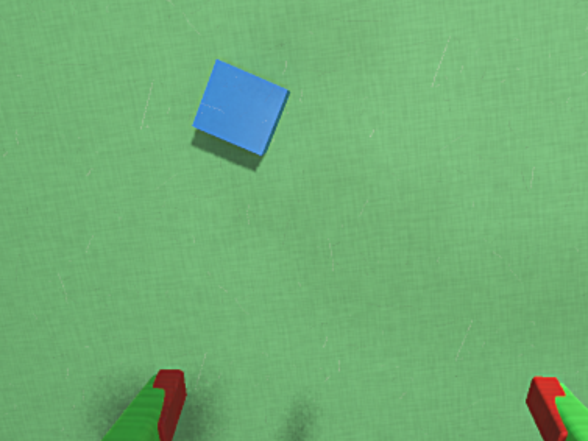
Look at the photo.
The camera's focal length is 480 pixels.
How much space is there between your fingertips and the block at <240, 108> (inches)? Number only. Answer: 9.1
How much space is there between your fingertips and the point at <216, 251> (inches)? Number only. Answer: 10.0
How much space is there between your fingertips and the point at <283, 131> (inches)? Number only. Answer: 9.7
